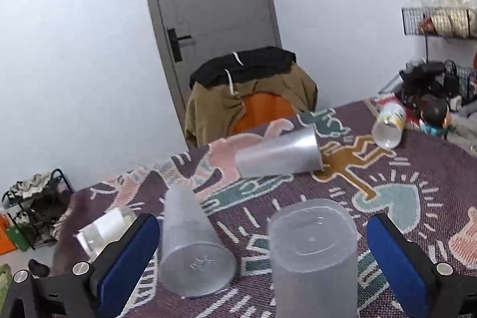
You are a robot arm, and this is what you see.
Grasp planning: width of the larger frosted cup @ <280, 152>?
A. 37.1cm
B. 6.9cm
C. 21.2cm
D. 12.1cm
B.
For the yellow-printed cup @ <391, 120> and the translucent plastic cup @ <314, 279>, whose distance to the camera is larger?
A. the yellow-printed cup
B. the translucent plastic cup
A.
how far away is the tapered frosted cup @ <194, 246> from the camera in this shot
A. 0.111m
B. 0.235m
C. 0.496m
B.
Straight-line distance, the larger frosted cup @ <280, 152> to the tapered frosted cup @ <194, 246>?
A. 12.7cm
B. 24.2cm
B.
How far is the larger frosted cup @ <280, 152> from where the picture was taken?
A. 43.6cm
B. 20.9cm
A.
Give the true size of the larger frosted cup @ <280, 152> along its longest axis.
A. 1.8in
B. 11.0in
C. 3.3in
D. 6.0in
D.
